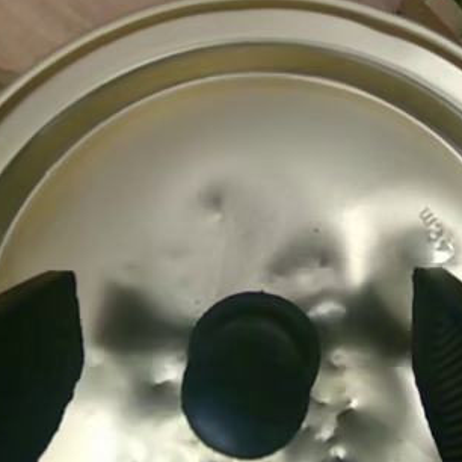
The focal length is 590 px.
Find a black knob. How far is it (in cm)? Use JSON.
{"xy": [252, 375], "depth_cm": 10.3}
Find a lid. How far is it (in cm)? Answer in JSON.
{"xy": [267, 197], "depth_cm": 13.6}
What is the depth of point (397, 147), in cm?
14.1
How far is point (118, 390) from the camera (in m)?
0.13
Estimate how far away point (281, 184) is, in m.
0.14
